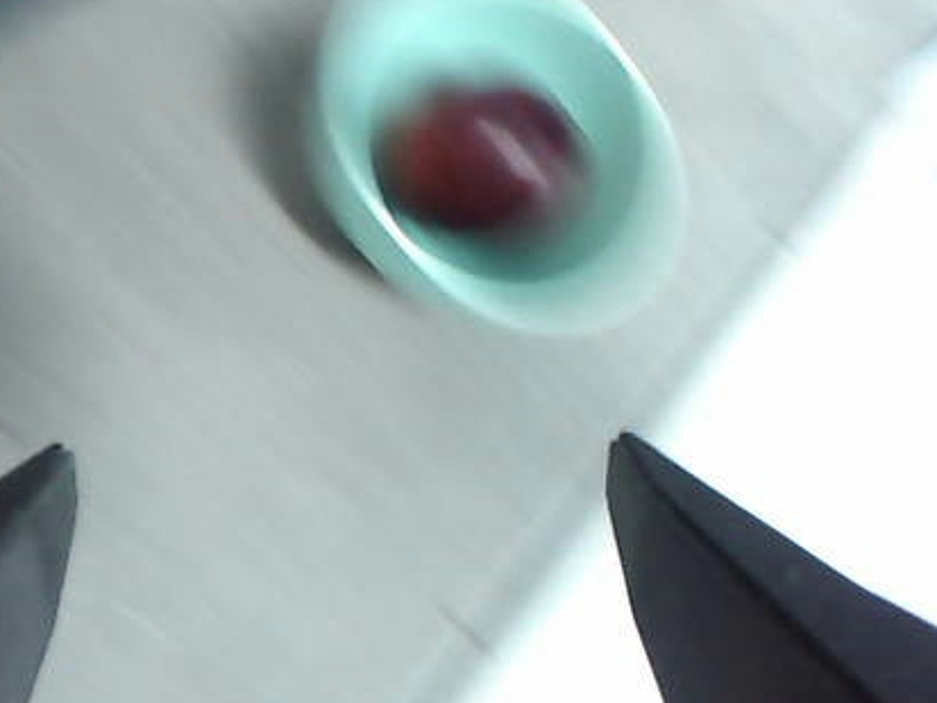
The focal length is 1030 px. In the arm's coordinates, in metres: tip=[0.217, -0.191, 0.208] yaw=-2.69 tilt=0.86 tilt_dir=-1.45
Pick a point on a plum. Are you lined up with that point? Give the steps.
Plum: pixel (484, 155)
Spot straight below the gripper: (113, 604)
Error right in the image ≈ 0.094 m
Error up in the image ≈ 0.127 m
Image right, in the arm's axes = (cos(yaw), sin(yaw)) = (cos(-2.69), sin(-2.69)) = (-0.900, -0.436)
Image up, in the arm's axes = (-sin(yaw), cos(yaw)) = (0.436, -0.900)
Move = error right × image right + error up × image up = 0.094 × (-0.900, -0.436) + 0.127 × (0.436, -0.900) = (-0.029, -0.155) m
New position = tip + move = (0.217, -0.191) + (-0.029, -0.155) = (0.188, -0.346) m
Length of the move = √((-0.029)² + (-0.155)²) = 0.158 m
Lined up (within 0.02 m)? 0.158 ≥ 0.02, so no
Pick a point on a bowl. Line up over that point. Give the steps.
Bowl: pixel (602, 255)
Spot straight below the gripper: (113, 604)
Error right in the image ≈ 0.147 m
Error up in the image ≈ 0.110 m
Image right, in the arm's axes = (cos(yaw), sin(yaw)) = (cos(-2.69), sin(-2.69)) = (-0.900, -0.436)
Image up, in the arm's axes = (-sin(yaw), cos(yaw)) = (0.436, -0.900)
Move = error right × image right + error up × image up = 0.147 × (-0.900, -0.436) + 0.110 × (0.436, -0.900) = (-0.084, -0.163) m
New position = tip + move = (0.217, -0.191) + (-0.084, -0.163) = (0.133, -0.354) m
Length of the move = √((-0.084)² + (-0.163)²) = 0.183 m
Lined up to begin with (within 0.02 m)? 0.183 ≥ 0.02, so no
